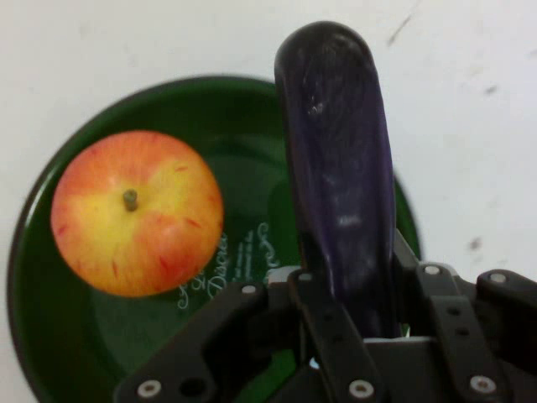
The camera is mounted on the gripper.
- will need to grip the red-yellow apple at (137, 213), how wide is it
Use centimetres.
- Approximately 8.1 centimetres
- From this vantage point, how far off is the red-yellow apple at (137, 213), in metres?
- Approximately 0.234 metres
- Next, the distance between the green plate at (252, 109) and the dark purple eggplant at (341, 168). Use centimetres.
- Approximately 13.6 centimetres
